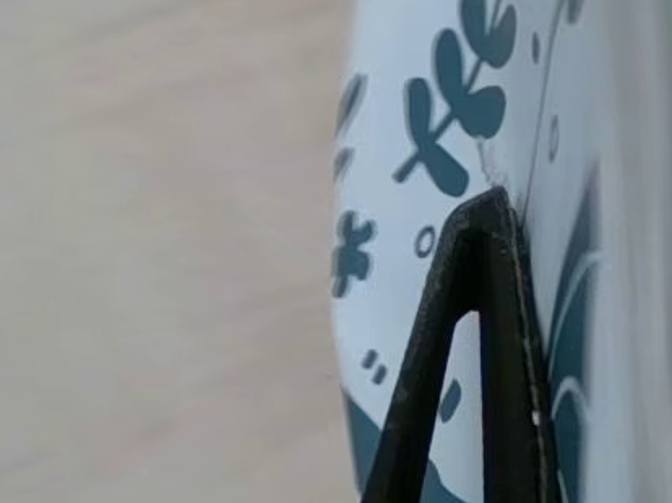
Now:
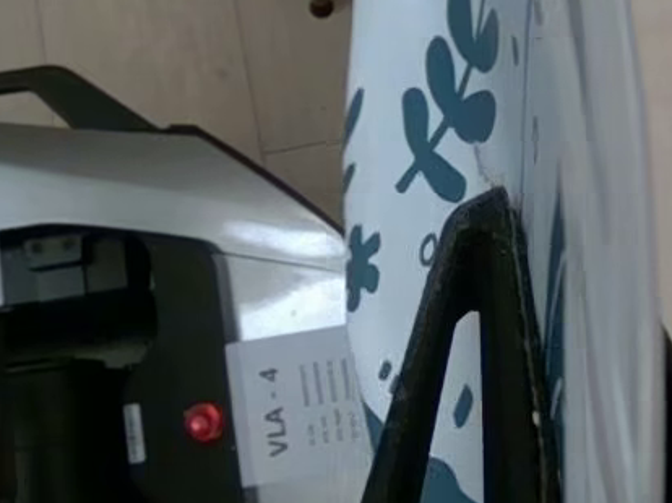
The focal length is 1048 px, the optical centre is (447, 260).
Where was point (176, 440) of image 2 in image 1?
out of view
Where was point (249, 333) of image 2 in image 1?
out of view
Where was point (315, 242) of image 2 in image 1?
hidden
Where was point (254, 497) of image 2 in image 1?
out of view
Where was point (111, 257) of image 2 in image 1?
out of view
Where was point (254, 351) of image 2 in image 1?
out of view
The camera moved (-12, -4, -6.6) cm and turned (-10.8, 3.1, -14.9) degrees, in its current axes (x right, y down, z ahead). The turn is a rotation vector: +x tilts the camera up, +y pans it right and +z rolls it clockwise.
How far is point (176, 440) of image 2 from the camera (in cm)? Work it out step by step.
In image 1: out of view, so can't triangulate
Depth: about 77.8 cm
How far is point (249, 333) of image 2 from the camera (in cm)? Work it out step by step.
In image 1: out of view, so can't triangulate
Depth: about 79.5 cm
